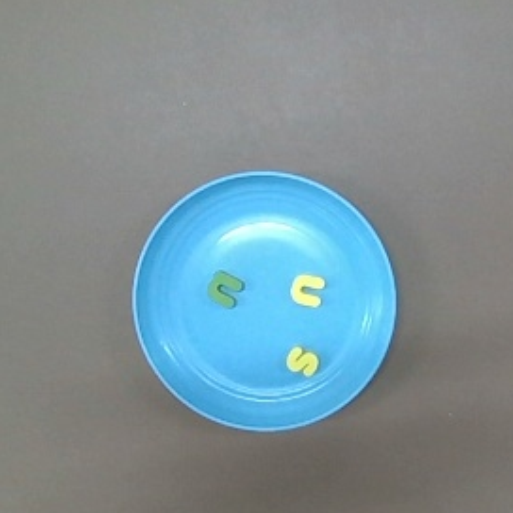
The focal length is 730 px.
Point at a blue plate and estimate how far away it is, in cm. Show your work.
Location: (263, 272)
Opposite edges: (134, 301), (395, 301)
Size in the image = 395 - 134 = 261 px
Physical size ≈ 19.6 cm
Distance = focal length × physical size / size in the image = 730 × 19.6 / 261 = 54.8 cm
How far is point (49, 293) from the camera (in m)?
0.572
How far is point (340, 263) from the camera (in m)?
0.563
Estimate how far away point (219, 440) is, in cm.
59.0
